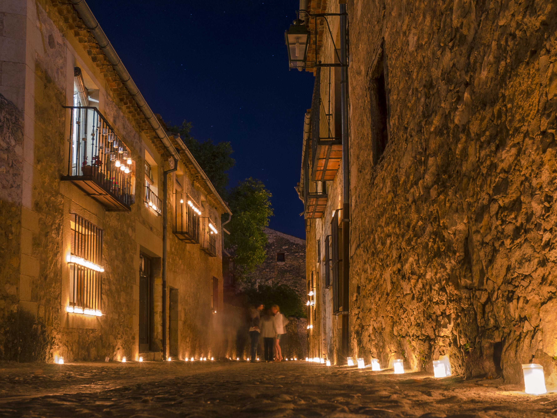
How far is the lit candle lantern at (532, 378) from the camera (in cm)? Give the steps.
Edges: (532, 363), (536, 394)
Actual span ≈ 13.5 cm
Apparent span = √((536 - 532)² + (394 - 363)²) = 31 px
Focal length ≈ 550 px
Depth = focal length · actual span / apparent span = 550 · 13.5 / 31 = 239.5 cm
